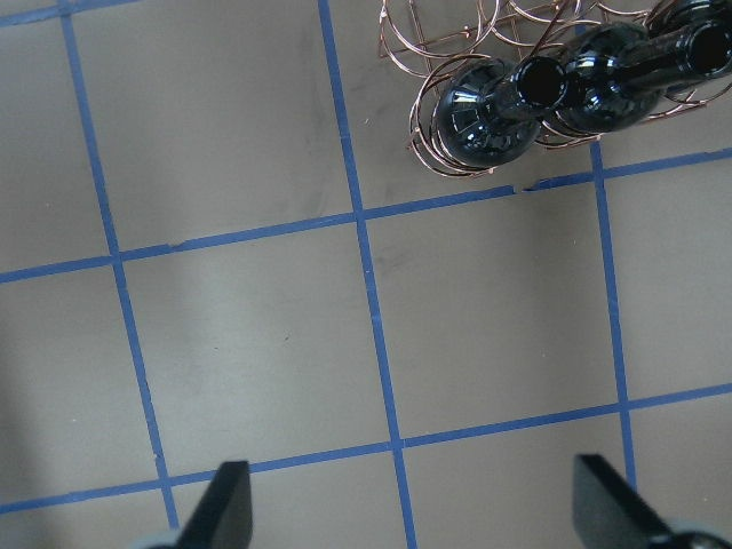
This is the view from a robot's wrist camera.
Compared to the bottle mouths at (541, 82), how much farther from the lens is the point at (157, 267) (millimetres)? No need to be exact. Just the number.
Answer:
263
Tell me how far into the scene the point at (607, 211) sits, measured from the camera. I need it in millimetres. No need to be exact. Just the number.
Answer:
522
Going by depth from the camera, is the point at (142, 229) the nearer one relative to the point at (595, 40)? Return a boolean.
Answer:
False
